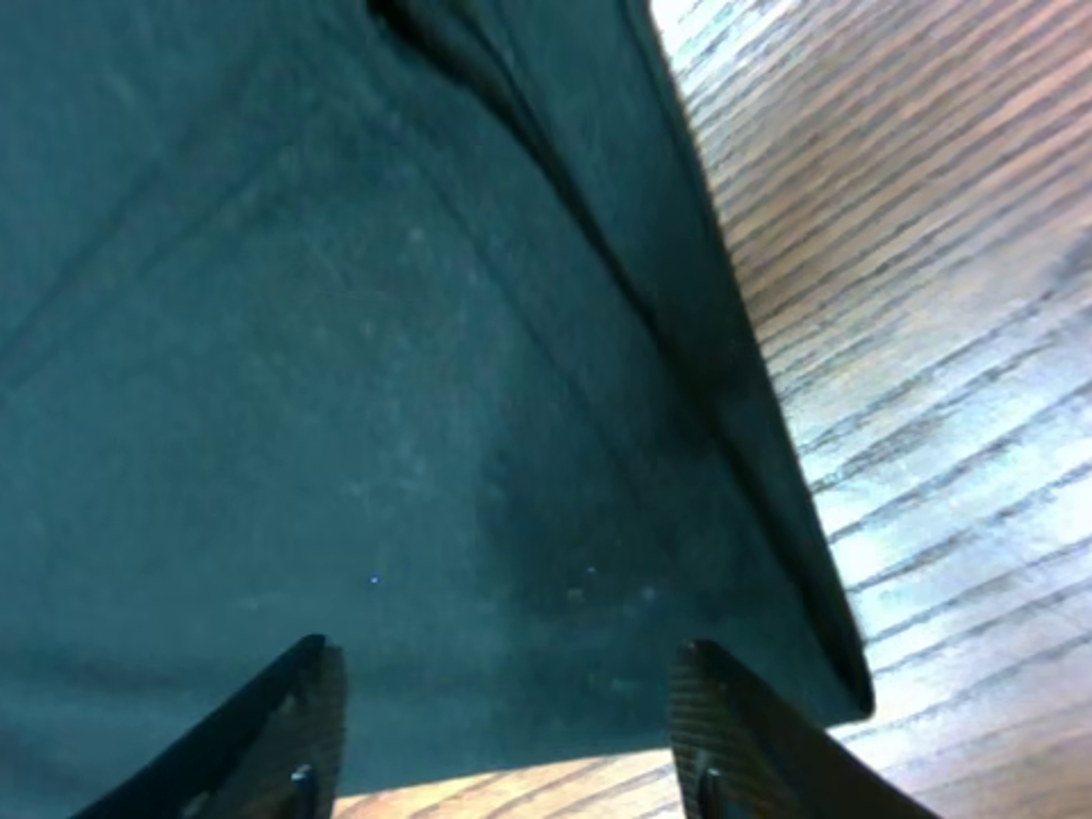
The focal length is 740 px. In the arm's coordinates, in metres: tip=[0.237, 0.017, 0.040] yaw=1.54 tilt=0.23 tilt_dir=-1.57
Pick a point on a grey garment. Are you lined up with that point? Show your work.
Grey garment: at (255, 378)
Going straight down, the gripper lands at: (568, 480)
Gap right in the image: about -0.063 m
Gap up in the image: about 0.015 m
Image right, in the arm's axes = (cos(yaw), sin(yaw)) = (cos(1.54), sin(1.54)) = (0.031, 1.000)
Image up, in the arm's axes = (-sin(yaw), cos(yaw)) = (-1.000, 0.031)
Move = gap right * image right + gap up * image up = -0.063 * (0.031, 1.000) + 0.015 * (-1.000, 0.031) = (-0.017, -0.063) m
New position = tip + move = (0.237, 0.017) + (-0.017, -0.063) = (0.220, -0.046) m
Distance to move = sqrt((-0.017)^2 + (-0.063)^2) = 0.065 m
Lined up (within 0.02 m)? 0.065 >= 0.02, so no
